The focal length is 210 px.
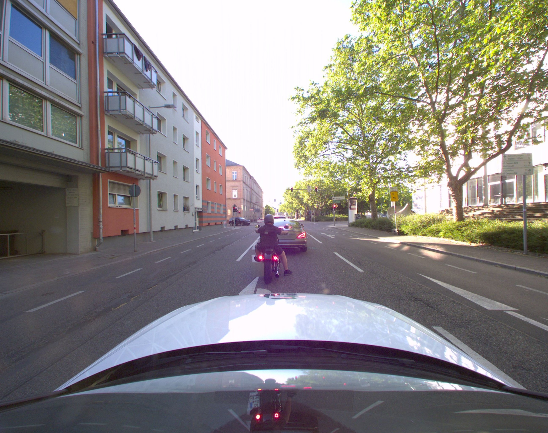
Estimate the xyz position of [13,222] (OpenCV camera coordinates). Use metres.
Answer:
(-11.74, 0.31, 9.11)

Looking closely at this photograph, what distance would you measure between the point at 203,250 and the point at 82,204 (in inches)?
215

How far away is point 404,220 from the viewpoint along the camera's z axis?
14800 millimetres

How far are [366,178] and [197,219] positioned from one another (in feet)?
59.4

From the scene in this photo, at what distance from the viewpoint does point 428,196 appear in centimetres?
3040

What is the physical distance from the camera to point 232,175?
48.9 m

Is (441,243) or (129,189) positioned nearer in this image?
(441,243)

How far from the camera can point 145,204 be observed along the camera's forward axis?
12.9m

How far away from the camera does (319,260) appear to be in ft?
23.2

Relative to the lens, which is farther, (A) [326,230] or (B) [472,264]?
(A) [326,230]

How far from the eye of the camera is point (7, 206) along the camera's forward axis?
910cm

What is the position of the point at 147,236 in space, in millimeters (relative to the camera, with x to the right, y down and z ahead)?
(-8459, 1372, 13301)

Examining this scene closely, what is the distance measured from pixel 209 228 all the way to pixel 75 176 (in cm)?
1621

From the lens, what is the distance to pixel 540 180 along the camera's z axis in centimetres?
1790

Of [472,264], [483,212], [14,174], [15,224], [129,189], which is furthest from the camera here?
[483,212]

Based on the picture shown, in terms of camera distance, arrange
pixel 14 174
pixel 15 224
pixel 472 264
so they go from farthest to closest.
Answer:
pixel 15 224, pixel 14 174, pixel 472 264

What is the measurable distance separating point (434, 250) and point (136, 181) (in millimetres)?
16053

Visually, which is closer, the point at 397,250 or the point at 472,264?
the point at 472,264

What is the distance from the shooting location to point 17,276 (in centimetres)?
583

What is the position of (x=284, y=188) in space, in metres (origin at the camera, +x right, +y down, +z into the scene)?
(2.30, -9.62, 75.43)

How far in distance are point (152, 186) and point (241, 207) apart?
34.7 m

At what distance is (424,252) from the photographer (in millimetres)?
8477

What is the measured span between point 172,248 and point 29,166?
20.1 ft
